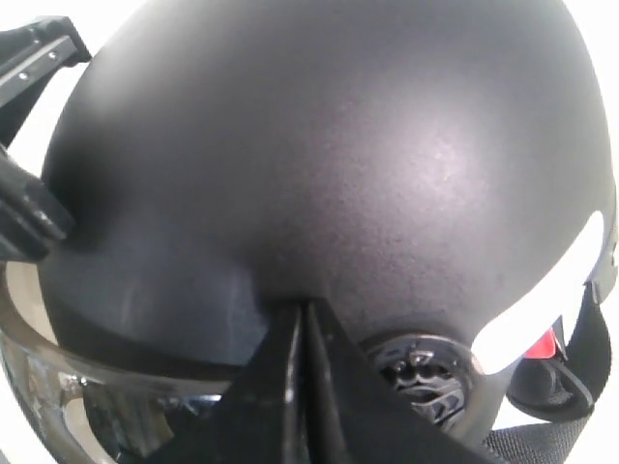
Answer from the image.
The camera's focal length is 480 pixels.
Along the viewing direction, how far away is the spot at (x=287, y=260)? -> 0.122 metres
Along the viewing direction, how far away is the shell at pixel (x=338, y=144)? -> 0.123 metres
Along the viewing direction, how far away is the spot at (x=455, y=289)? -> 0.123 metres
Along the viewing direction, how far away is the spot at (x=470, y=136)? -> 0.123 metres
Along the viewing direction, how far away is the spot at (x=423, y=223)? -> 0.122 metres
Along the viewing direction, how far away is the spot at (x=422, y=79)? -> 0.125 metres
